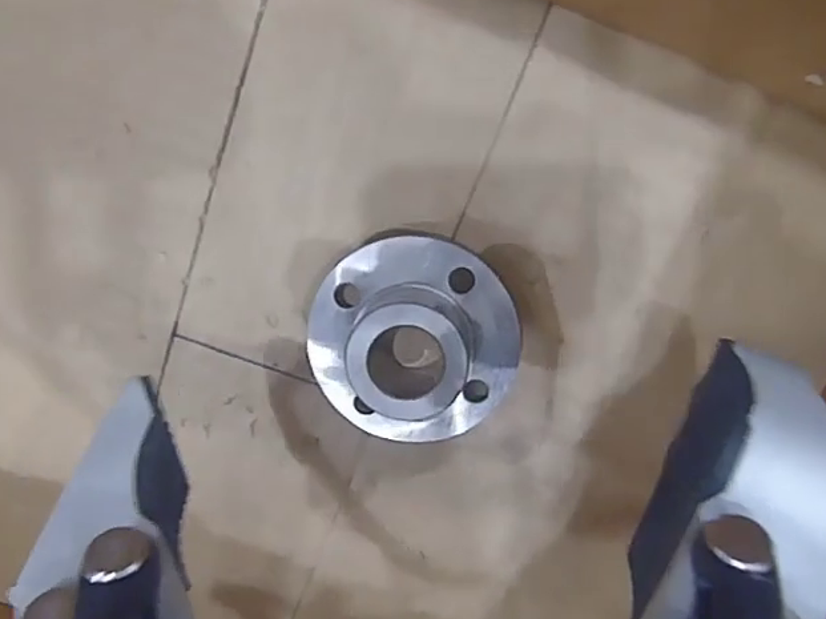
the metal flanged bushing at (410, 324) width estimate = 0.055 metres.
